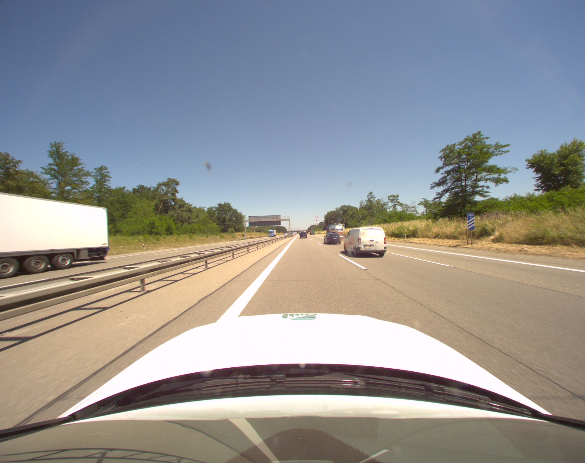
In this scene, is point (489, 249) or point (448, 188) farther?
point (448, 188)

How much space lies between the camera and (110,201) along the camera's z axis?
159 feet

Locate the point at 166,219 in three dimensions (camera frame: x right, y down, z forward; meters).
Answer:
(-28.55, -2.24, 48.12)

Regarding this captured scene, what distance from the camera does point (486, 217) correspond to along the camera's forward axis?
24.9m

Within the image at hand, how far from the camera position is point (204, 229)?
63013 mm

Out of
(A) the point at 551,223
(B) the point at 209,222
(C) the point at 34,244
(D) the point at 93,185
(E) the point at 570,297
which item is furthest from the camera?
(B) the point at 209,222

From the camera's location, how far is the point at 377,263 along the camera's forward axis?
10.6m

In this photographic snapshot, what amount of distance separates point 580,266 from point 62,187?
57.4m

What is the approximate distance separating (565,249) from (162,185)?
69839 millimetres

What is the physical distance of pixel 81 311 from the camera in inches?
177

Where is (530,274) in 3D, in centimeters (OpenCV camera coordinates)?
(786, 148, 735)

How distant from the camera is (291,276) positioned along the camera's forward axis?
25.2ft

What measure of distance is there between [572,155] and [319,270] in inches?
2682

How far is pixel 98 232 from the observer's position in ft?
50.7

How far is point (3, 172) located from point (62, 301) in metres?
64.4

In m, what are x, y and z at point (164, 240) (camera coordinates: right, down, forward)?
(-24.94, 1.88, 41.43)

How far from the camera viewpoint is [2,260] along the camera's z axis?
1038 cm

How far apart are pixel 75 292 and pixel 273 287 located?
13.0 feet

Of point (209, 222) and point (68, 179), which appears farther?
point (209, 222)

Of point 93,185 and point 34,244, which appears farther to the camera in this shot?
point 93,185

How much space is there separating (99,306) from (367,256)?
11263 mm

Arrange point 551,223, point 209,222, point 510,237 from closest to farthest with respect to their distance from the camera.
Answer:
point 551,223 → point 510,237 → point 209,222

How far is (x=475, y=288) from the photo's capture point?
571 cm
